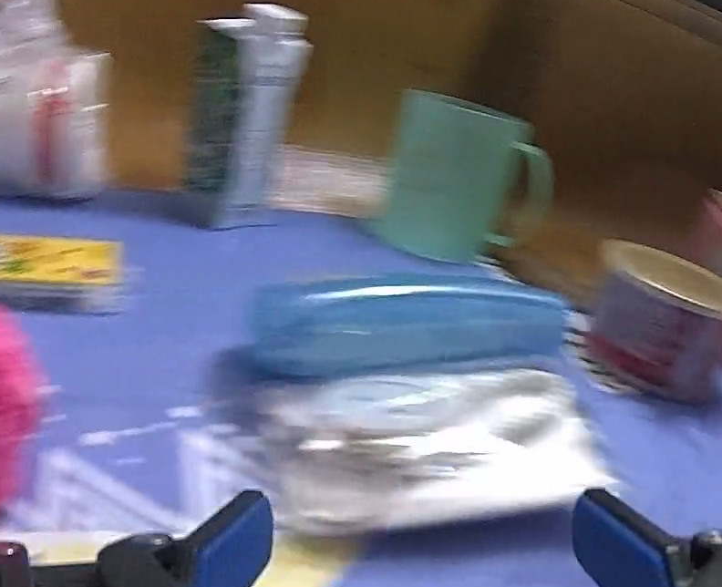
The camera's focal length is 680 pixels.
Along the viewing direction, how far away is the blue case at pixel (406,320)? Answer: Looking through the camera, the blue case at pixel (406,320) is about 10.1 in away.
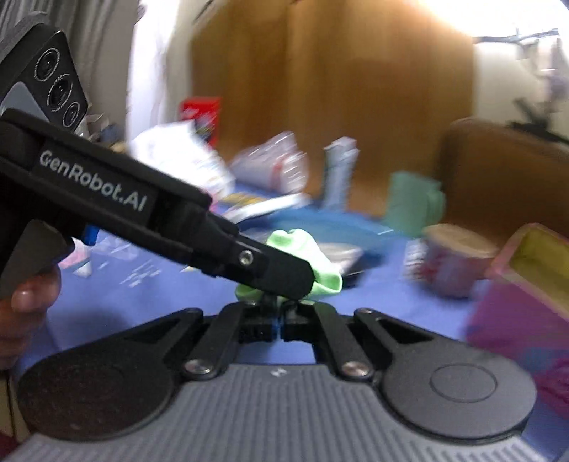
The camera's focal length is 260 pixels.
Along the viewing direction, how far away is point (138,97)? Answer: Looking through the camera, point (138,97) is about 28.5 in away.
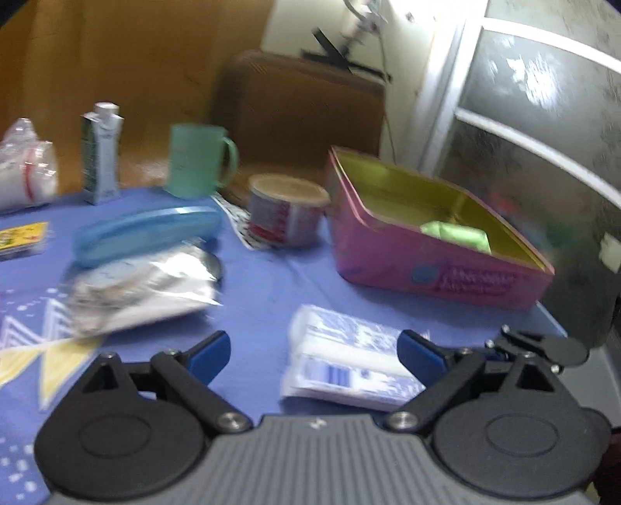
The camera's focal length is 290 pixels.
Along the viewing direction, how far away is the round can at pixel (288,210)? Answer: Looking through the camera, the round can at pixel (288,210) is about 10.9 in away.
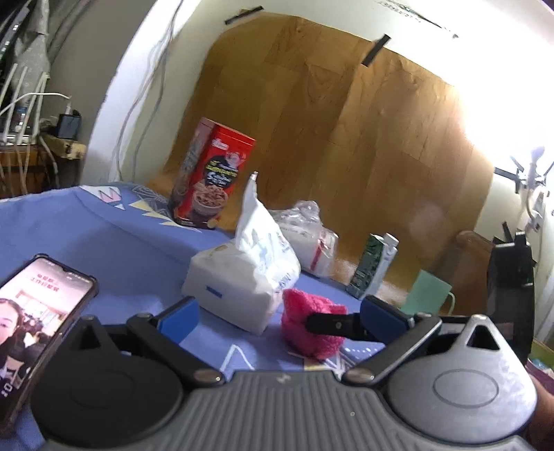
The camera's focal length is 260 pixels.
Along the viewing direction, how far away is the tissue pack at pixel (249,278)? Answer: Looking through the camera, the tissue pack at pixel (249,278) is about 8.5 in away.
